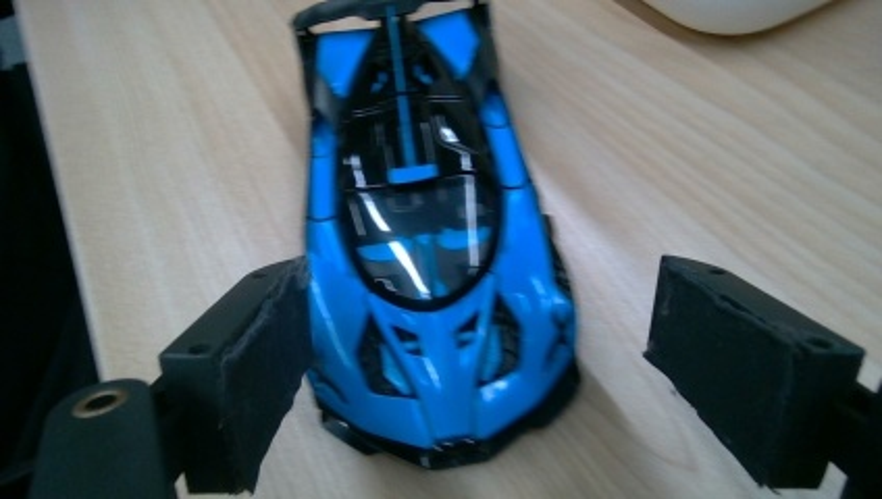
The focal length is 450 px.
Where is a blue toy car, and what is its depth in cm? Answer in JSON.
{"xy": [442, 310], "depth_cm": 10.9}
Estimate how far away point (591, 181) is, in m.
0.152
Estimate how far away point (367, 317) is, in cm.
10.9
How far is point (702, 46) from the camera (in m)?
0.181
